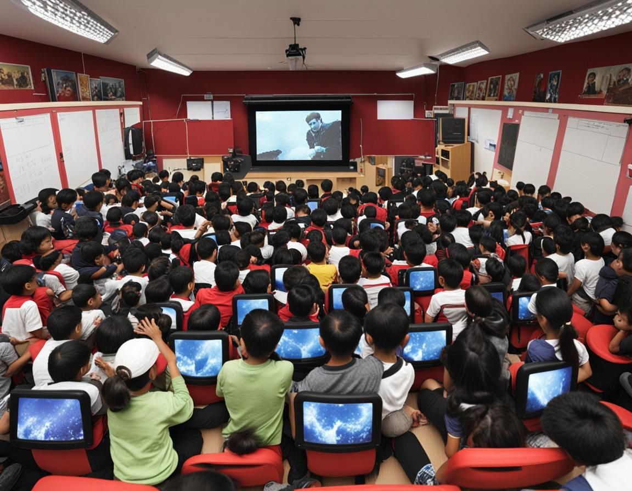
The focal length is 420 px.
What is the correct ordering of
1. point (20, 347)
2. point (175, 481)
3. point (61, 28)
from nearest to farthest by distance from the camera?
point (175, 481), point (20, 347), point (61, 28)

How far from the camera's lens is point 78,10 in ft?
13.0

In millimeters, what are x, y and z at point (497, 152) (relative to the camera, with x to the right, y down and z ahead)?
(3779, -1938, 8836)

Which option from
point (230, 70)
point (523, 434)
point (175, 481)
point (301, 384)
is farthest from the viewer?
point (230, 70)

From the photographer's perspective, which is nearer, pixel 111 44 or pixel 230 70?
pixel 111 44

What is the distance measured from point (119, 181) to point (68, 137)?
1.33 m

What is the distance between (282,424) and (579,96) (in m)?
6.34

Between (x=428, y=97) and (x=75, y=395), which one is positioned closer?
(x=75, y=395)

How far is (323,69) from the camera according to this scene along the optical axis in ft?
36.2

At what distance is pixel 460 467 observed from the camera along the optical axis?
4.85ft

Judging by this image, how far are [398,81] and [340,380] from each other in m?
10.9

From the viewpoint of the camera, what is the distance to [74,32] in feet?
15.7

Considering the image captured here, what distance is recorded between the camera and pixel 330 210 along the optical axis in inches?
208

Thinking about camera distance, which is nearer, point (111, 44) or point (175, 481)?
point (175, 481)

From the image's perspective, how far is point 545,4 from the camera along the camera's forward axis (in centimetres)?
401

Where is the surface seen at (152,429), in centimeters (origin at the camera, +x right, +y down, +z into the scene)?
(-72, 82, 188)

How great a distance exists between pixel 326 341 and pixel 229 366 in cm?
49

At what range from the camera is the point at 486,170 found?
31.2 ft

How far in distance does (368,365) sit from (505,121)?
25.4 feet

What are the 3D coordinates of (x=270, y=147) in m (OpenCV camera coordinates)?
(-1.24, -2.68, 11.60)

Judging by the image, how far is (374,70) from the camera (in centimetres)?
1126

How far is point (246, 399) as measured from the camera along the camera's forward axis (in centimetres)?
202

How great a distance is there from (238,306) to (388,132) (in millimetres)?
9508
